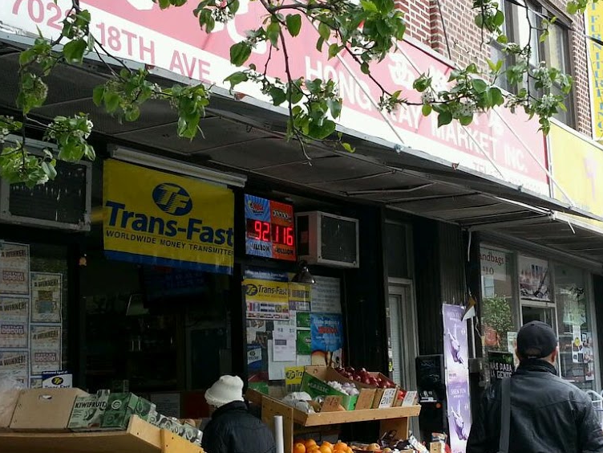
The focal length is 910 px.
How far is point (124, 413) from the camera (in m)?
4.785
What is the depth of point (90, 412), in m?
4.824
